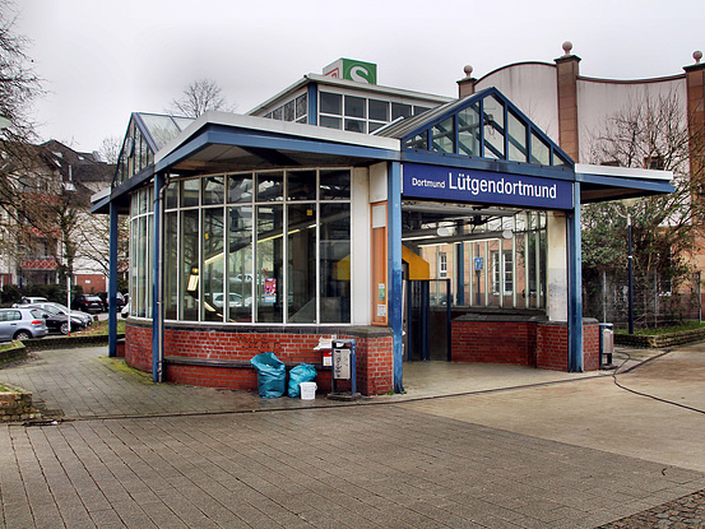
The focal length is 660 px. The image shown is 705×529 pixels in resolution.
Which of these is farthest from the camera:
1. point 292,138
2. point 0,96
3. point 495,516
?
point 0,96

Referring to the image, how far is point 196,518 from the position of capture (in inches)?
202

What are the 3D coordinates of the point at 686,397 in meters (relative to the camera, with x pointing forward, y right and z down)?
(10.57, 5.39, 2.14)

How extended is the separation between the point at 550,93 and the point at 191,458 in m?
29.4

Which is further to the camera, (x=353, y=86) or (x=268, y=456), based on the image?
(x=353, y=86)

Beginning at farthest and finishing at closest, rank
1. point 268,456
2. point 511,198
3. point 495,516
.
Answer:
point 511,198 → point 268,456 → point 495,516

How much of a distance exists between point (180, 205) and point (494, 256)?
7656 millimetres

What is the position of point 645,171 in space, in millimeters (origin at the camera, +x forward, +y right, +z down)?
(13908, 6224, -1977)

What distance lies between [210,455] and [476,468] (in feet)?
9.26

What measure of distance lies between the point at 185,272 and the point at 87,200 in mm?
30086

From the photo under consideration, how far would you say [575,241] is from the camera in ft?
45.0

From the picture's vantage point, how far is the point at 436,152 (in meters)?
11.7

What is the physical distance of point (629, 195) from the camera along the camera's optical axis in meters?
15.0

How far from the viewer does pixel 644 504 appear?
5.37 meters

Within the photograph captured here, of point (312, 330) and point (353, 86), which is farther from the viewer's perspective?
point (353, 86)

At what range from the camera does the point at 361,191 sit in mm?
11635

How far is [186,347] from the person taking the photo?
12.1 meters

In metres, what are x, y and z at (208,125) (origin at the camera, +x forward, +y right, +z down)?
(9.71, -2.11, -2.03)

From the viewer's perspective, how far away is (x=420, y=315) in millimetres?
15889

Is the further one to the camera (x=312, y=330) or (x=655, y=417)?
(x=312, y=330)

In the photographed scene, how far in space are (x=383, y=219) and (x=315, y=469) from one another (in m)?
5.60

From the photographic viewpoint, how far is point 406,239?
16.7 metres

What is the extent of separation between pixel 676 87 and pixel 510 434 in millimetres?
26219
